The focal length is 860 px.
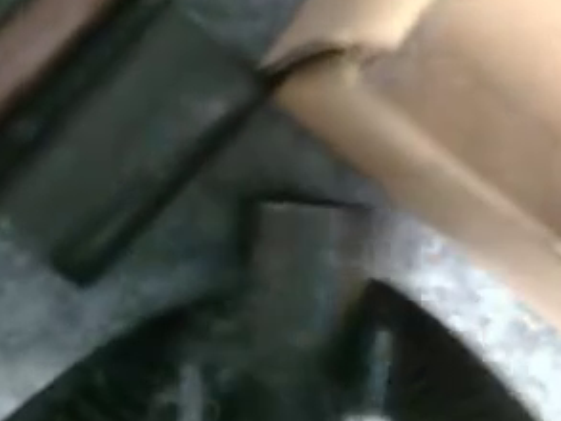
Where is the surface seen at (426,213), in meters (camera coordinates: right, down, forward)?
(0.019, 0.000, 0.113)

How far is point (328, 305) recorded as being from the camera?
10.4 centimetres

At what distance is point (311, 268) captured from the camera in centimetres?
10.4

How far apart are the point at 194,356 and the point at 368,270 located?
0.028m

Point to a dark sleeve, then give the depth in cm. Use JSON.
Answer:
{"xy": [297, 272], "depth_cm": 10.4}

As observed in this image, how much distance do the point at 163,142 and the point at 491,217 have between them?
0.126ft

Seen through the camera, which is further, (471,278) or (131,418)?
(471,278)

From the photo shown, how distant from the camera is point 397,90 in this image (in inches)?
4.63

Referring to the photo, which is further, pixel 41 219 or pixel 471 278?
pixel 471 278

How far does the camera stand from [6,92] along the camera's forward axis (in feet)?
0.333

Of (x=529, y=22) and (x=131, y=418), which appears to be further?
(x=529, y=22)

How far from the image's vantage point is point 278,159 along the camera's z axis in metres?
0.116

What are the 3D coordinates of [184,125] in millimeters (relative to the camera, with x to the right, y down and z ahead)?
(-11, -10, 101)

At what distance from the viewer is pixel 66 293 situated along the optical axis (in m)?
0.114

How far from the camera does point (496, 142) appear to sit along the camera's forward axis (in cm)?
12.1

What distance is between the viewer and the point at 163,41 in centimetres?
10.1

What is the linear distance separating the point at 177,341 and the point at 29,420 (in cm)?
2.1
